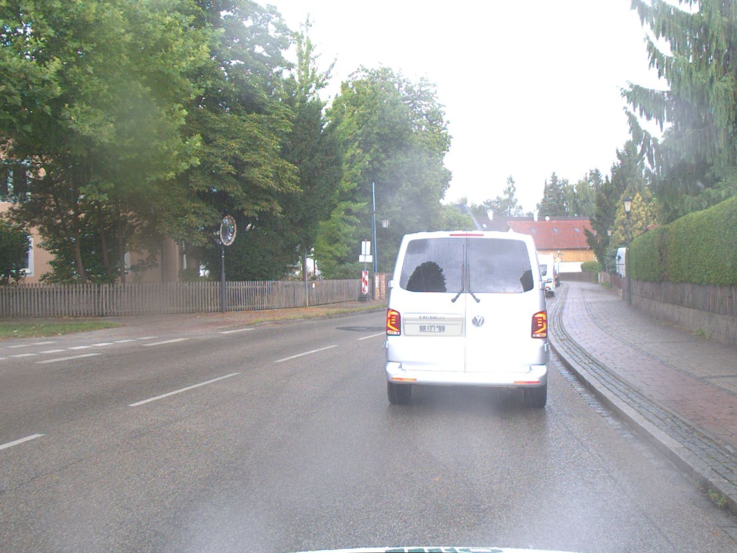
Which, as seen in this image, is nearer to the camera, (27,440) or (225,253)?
(27,440)

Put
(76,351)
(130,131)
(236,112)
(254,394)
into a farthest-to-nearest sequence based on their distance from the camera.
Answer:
(236,112) > (130,131) > (76,351) > (254,394)

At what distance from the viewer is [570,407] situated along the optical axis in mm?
8348

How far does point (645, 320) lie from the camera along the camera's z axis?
2024 centimetres

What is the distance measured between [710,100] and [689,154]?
2507 mm

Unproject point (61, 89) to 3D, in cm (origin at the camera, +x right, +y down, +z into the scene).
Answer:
(-635, -369, 1568)

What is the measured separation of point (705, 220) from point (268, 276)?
16.1 metres

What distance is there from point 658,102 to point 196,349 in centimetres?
1351

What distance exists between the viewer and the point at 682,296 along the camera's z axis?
18.1 metres

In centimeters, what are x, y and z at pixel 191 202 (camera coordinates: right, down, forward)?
(-531, -212, 2263)

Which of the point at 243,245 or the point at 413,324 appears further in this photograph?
the point at 243,245

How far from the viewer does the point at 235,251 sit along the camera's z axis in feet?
87.2

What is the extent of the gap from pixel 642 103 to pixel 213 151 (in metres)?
12.3

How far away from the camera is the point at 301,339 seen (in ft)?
56.4

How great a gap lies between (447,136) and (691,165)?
116 ft

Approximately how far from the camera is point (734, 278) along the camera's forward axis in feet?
44.4

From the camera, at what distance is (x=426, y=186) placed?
45053 mm

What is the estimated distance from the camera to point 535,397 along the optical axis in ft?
25.4

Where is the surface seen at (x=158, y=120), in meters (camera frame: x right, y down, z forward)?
(-5.33, -3.78, 19.14)

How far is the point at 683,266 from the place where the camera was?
1758cm

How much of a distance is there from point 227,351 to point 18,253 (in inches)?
559

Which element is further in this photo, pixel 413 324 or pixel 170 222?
pixel 170 222

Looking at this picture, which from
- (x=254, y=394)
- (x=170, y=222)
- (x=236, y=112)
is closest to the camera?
(x=254, y=394)
